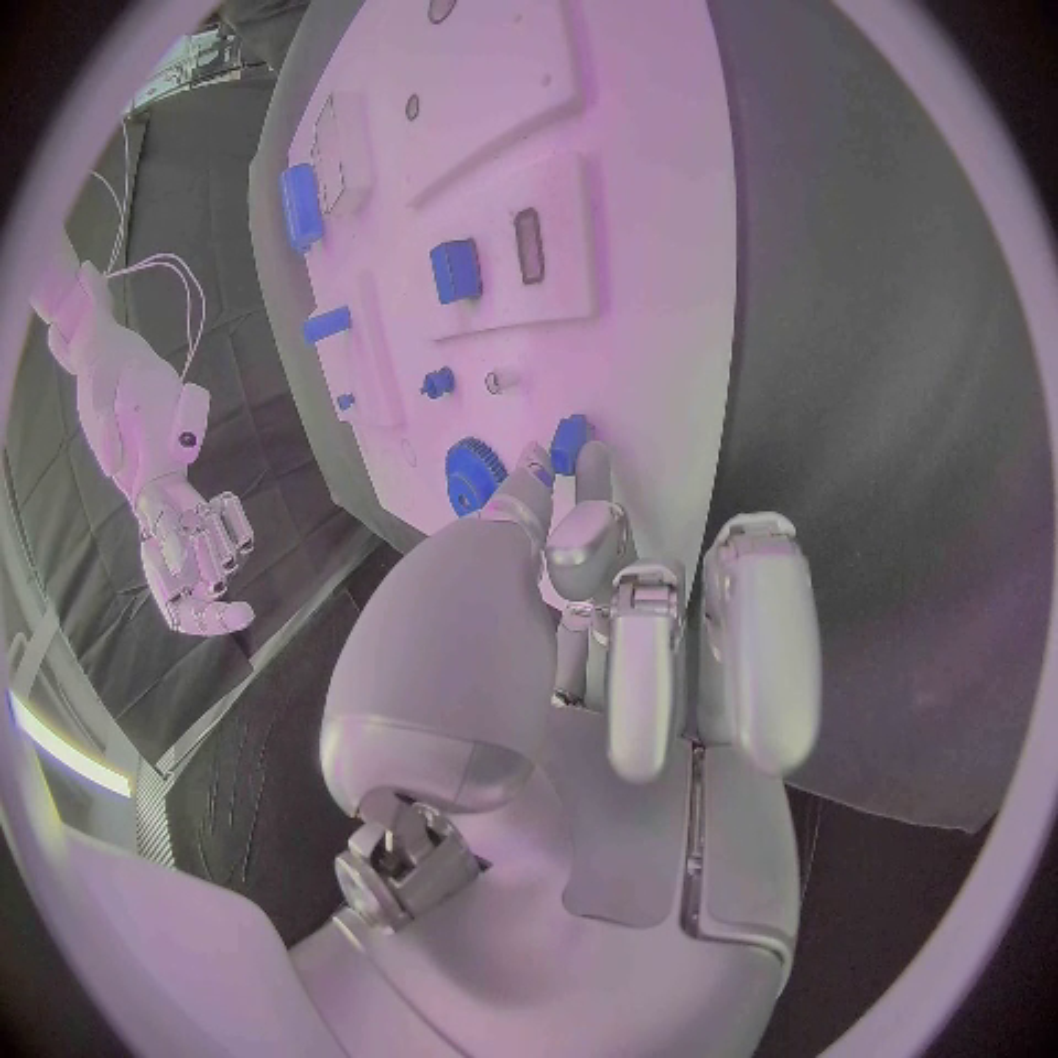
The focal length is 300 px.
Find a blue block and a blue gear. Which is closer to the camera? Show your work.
Blue block: pixel (457, 274), depth ≈ 11.0 cm
Blue gear: pixel (474, 472), depth ≈ 18.4 cm
Compare the depths: 11.0 < 18.4
Closer to the camera: blue block
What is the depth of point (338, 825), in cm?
49.9
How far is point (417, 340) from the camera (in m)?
0.176
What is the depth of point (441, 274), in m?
0.109
